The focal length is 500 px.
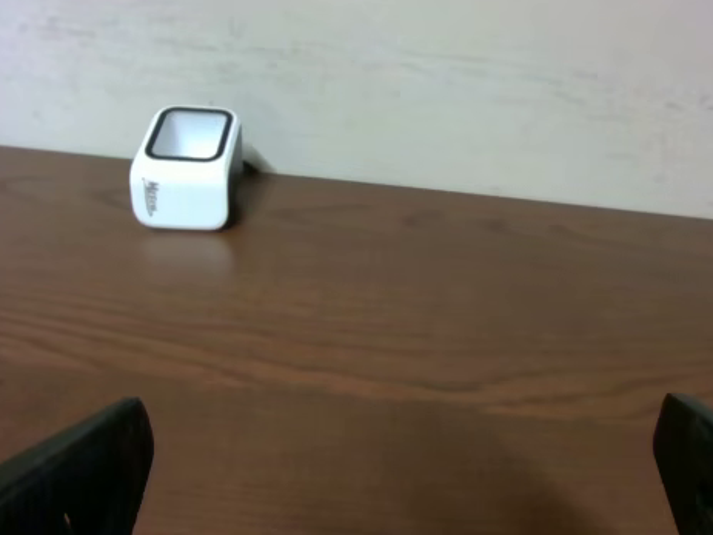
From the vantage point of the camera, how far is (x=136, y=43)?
1.822 ft

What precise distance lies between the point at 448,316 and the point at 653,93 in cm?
35.3

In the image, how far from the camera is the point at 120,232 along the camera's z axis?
488mm

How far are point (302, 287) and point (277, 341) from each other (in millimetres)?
68

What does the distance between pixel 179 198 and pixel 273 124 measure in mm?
167

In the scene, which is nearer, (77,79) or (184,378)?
(184,378)

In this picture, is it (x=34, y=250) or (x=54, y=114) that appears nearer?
(x=34, y=250)

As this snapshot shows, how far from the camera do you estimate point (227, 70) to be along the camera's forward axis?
1.828ft

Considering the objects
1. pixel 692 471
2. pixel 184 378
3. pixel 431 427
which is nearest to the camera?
pixel 692 471

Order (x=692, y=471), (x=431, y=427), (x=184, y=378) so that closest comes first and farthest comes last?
1. (x=692, y=471)
2. (x=431, y=427)
3. (x=184, y=378)

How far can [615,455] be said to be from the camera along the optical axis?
28.2 centimetres

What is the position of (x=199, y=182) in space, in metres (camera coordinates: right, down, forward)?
(-0.140, -0.076, 0.461)

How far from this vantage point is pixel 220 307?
0.395 meters

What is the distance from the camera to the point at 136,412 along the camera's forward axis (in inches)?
3.70

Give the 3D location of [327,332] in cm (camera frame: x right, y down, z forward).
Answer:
(-2.1, 4.8, 37.2)

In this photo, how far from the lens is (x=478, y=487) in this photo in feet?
0.873

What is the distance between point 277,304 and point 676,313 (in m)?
0.333

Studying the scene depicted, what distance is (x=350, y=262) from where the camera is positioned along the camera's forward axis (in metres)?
0.455

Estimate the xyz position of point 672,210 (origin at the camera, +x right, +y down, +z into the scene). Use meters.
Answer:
(0.381, -0.069, 0.571)

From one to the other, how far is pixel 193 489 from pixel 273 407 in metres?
0.064

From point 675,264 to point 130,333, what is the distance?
491 millimetres

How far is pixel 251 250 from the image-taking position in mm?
468

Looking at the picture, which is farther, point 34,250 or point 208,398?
point 34,250
